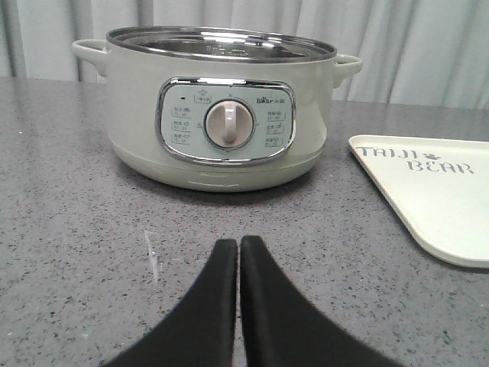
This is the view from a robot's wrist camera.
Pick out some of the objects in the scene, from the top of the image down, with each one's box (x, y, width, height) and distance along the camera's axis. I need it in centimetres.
- white slow cooker: [73, 27, 288, 165], 30.9 cm
- white cutting board: [349, 135, 140, 133], 41.3 cm

